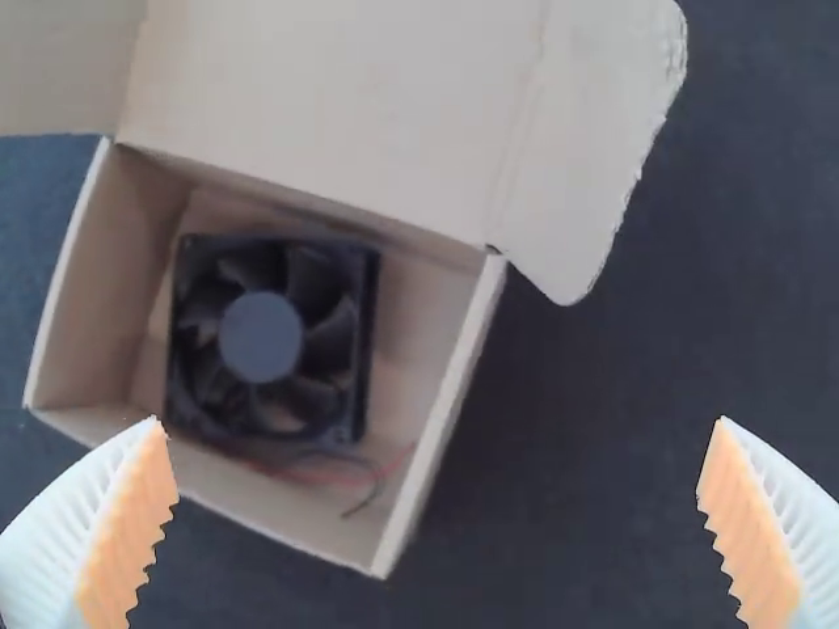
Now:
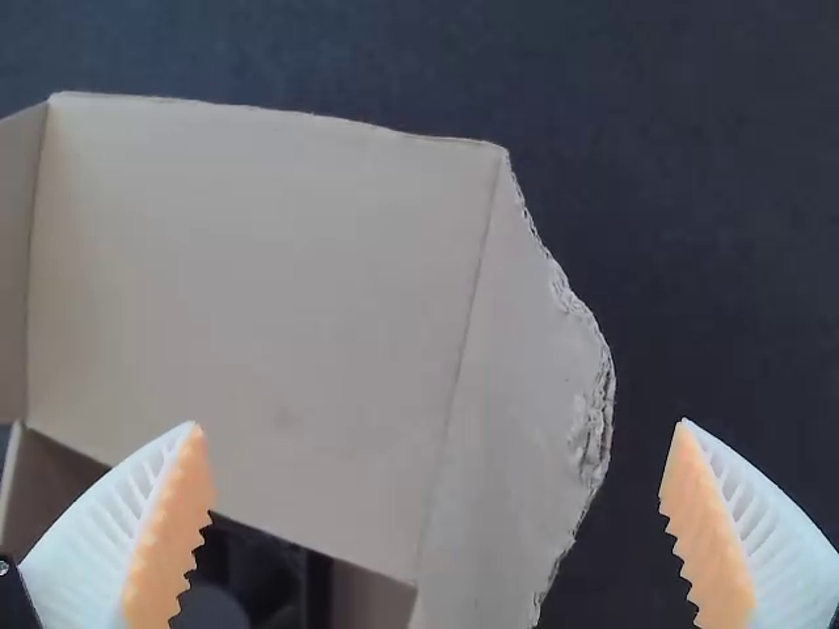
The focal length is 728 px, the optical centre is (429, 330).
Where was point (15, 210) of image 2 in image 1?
out of view
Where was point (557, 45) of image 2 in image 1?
out of view
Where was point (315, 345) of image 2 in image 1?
[414, 41]
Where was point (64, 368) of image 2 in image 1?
[166, 81]
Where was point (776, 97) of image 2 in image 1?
out of view
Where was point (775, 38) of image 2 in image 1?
out of view
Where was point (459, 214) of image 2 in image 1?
out of view
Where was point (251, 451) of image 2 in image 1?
[347, 130]
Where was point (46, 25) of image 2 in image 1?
out of view
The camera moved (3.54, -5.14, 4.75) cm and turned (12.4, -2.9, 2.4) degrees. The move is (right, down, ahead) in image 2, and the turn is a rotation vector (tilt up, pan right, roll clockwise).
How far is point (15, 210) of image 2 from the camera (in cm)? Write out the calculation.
Same point in image 1: out of view, so can't triangulate
Estimated depth ≈ 21.1 cm
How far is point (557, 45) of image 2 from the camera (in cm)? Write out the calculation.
Same point in image 1: out of view, so can't triangulate
Estimated depth ≈ 34.3 cm
